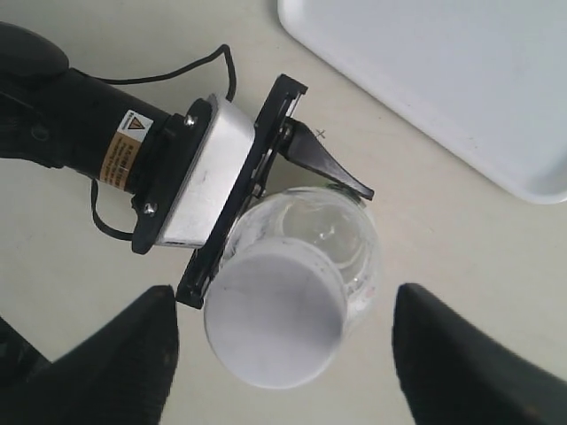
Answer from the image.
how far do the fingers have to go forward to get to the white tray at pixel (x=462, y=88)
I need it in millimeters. around 227 mm
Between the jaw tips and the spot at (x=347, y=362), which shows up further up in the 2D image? the jaw tips
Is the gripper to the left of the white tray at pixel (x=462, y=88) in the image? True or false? true
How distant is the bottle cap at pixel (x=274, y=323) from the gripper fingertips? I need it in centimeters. around 0.5 cm
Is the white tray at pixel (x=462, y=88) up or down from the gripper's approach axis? up
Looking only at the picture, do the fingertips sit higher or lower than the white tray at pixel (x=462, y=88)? lower
